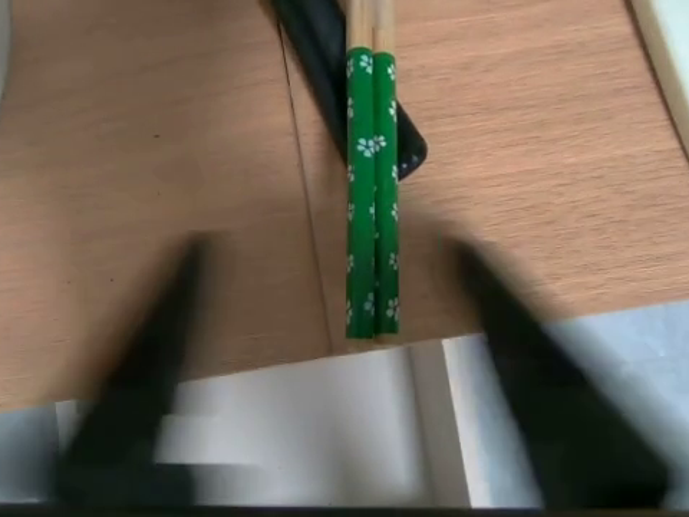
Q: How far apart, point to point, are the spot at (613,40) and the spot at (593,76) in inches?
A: 0.6
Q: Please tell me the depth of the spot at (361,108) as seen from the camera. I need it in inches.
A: 5.4
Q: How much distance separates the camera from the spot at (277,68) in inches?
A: 6.1
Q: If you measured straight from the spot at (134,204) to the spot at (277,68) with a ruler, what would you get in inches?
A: 2.6
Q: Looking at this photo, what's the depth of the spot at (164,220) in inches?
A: 5.7
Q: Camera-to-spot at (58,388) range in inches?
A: 5.3
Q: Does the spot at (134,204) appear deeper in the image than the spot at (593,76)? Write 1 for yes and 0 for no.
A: 0
